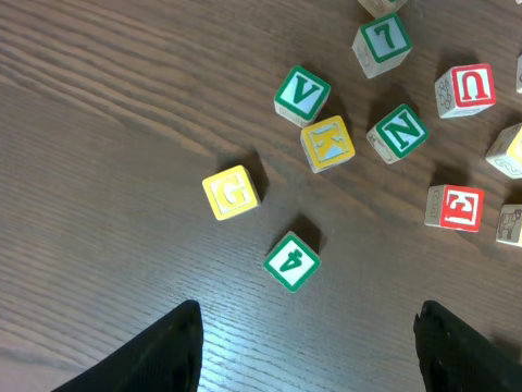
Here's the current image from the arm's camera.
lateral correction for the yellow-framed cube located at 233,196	left
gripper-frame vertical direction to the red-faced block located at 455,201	down
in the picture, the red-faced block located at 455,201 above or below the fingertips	above
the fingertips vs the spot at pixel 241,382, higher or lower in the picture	higher
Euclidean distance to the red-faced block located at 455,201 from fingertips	0.187 m
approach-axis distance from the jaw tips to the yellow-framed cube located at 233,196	0.145 m
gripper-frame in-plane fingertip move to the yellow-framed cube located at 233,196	left: 0.050 m / down: 0.034 m
